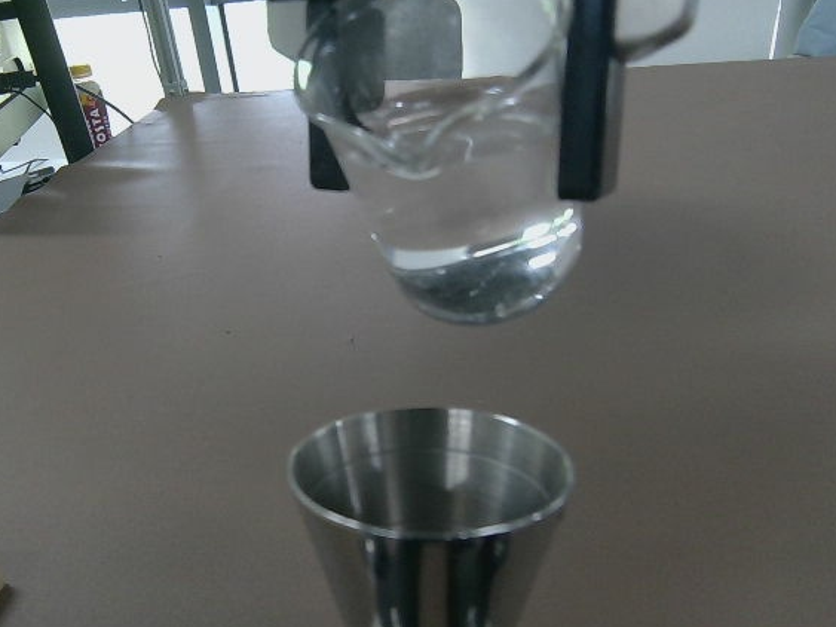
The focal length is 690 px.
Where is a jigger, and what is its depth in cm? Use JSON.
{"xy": [432, 505], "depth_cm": 14.0}
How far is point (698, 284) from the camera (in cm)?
51.0
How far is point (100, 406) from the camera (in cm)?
44.7
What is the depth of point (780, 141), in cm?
75.3
